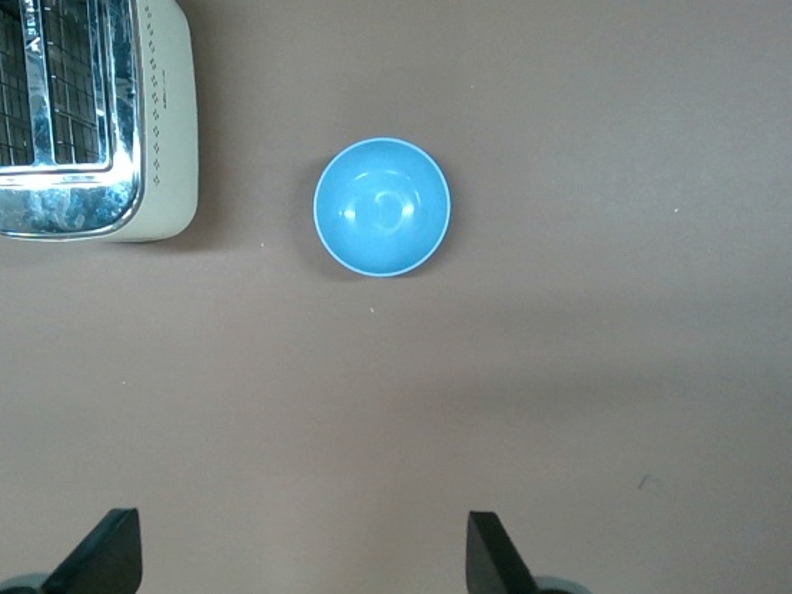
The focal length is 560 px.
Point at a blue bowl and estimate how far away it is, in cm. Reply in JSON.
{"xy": [383, 201], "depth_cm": 58.0}
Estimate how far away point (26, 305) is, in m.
0.630
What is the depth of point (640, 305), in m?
0.605
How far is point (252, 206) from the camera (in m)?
0.606
